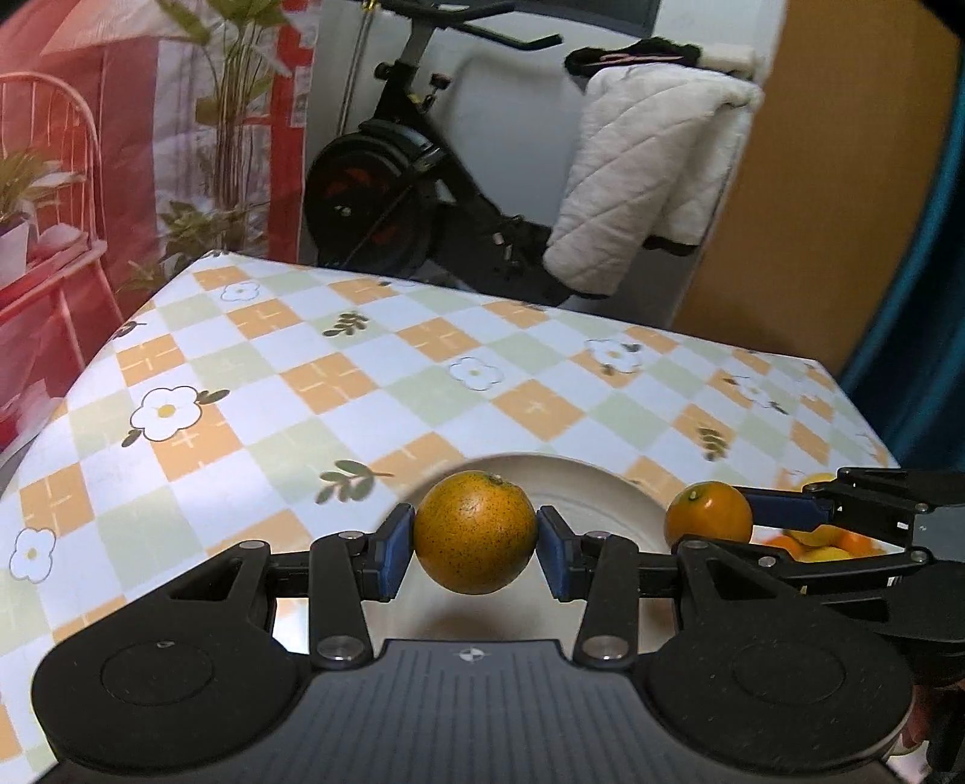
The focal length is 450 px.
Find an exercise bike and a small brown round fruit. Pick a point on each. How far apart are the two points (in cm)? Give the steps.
Exercise bike: at (377, 216), depth ≈ 114.0 cm
Small brown round fruit: at (474, 532), depth ≈ 13.1 cm
Offset across the image ≈ 62.5 cm
Depth offset = 114.0 - 13.1 = 100.9 cm
Distance = sqrt(offset across the image^2 + depth offset^2) = sqrt(62.5^2 + 100.9^2) = 118.7 cm
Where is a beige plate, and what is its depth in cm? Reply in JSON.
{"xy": [591, 499], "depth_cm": 26.3}
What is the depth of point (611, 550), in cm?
9.7
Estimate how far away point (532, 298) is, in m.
1.06
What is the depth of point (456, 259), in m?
1.17
